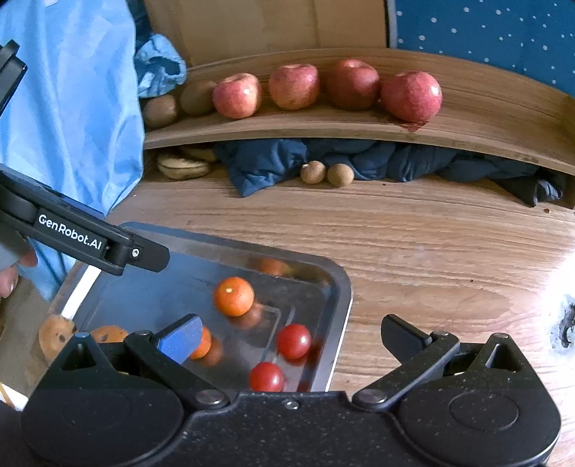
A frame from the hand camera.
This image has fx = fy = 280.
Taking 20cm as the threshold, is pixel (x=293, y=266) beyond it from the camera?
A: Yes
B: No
A
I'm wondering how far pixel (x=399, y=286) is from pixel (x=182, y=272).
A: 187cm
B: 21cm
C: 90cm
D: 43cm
B
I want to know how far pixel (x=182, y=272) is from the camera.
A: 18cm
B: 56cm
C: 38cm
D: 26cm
D
